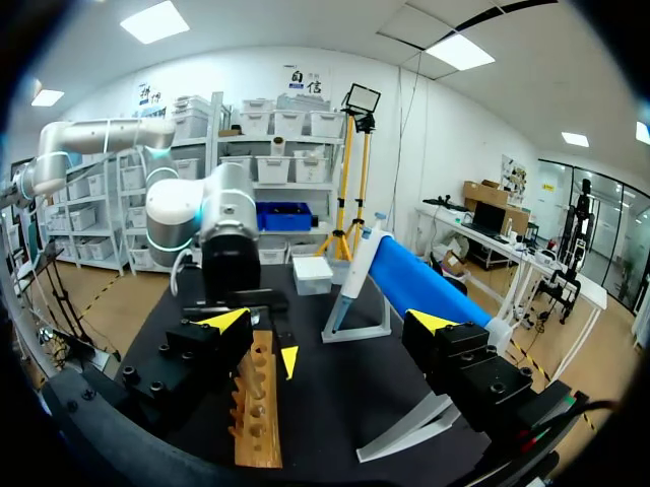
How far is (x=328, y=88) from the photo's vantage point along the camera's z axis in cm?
202.6

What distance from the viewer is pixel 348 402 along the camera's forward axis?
0.958 ft

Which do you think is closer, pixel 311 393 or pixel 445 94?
pixel 311 393

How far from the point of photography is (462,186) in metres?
2.826

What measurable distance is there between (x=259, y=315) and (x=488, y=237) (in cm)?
175.0

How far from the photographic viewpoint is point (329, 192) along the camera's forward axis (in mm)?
2387

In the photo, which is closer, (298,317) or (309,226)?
(298,317)

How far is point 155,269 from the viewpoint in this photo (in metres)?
1.745

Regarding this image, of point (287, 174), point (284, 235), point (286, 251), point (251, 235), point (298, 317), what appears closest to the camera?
point (251, 235)

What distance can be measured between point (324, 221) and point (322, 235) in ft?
0.586

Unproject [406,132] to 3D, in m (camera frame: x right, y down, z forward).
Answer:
(0.989, -1.335, 2.384)

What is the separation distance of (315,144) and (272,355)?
2016 millimetres

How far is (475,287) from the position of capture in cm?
207.7

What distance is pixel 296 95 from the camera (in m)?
1.980

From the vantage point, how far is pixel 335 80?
2001 millimetres

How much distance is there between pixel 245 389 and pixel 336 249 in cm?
180.7

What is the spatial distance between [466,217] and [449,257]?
17.70 inches

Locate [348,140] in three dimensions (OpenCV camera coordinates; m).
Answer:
(0.163, -0.805, 1.662)

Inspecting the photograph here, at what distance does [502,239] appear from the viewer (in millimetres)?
1375

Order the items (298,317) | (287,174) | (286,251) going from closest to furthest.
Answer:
(298,317) < (287,174) < (286,251)

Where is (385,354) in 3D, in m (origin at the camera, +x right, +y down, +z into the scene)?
(0.122, 0.257, 0.405)

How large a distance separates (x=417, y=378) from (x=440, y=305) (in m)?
0.271
